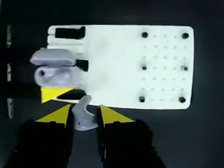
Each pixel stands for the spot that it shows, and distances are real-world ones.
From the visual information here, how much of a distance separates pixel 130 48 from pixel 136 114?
131 millimetres

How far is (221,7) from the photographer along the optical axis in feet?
0.886

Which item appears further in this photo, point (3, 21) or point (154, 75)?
point (3, 21)

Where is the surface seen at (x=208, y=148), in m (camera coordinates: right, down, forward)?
(0.228, 0.163, 0.319)

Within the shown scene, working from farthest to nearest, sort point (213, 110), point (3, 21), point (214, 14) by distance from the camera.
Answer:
point (3, 21)
point (213, 110)
point (214, 14)

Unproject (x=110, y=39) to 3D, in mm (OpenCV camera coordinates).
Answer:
(-2, -83, 305)

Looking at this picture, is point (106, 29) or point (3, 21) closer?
point (106, 29)

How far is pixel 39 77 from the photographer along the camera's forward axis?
171 millimetres

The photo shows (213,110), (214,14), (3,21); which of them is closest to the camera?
(214,14)

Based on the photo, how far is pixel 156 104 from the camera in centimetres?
31.3

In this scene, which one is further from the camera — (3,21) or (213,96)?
(3,21)

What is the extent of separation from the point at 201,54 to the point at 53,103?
0.326 m

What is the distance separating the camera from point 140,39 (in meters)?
0.298

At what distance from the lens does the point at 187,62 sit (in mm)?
294

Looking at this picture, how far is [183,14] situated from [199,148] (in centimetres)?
29.4

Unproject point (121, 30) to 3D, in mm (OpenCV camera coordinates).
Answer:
(19, -100, 299)

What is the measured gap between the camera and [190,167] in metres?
0.332

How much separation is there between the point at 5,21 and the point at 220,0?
52.7cm

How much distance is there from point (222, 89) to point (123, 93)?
21.6 centimetres

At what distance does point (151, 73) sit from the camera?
0.999 ft

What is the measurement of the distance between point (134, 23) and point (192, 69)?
147mm

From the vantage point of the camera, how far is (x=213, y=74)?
0.295 m

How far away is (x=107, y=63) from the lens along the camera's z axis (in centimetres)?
31.2
